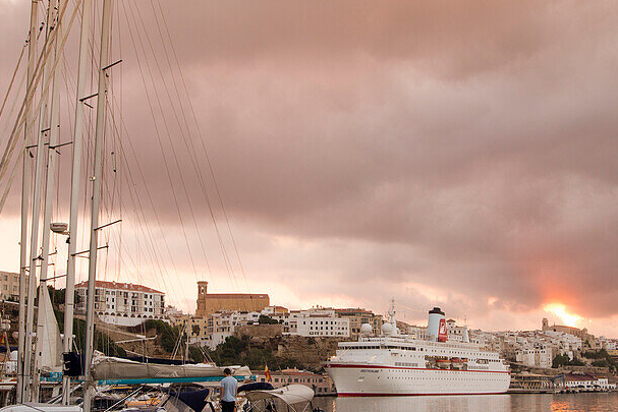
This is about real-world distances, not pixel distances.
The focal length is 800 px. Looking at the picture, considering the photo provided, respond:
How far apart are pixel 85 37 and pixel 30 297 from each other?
927 cm

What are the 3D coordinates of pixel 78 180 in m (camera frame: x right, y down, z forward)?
(-6.24, -0.67, 22.09)

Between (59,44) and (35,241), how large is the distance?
7183 millimetres

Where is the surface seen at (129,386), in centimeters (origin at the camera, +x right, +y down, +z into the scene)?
(-523, 529, 2340)

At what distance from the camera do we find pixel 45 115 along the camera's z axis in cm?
2883

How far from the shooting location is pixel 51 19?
90.3 ft

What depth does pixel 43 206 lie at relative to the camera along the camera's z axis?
3020 cm

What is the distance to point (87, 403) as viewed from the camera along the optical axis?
18607 mm

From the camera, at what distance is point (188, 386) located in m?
21.8

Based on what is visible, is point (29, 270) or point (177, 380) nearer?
point (177, 380)

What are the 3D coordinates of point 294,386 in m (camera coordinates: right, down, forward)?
(-0.40, 5.11, 22.37)

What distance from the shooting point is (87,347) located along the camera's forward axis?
18544 mm

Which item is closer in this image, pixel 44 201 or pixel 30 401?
pixel 30 401

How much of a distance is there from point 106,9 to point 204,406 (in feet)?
33.9

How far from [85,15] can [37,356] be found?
33.1 feet

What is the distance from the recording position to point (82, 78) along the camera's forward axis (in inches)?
852

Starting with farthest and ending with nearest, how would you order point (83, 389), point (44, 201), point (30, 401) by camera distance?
1. point (44, 201)
2. point (30, 401)
3. point (83, 389)

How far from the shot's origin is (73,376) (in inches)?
769

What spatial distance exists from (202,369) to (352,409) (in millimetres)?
60342

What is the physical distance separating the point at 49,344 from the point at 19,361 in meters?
1.31

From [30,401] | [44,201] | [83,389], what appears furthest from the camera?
[44,201]

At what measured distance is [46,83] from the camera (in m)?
27.2
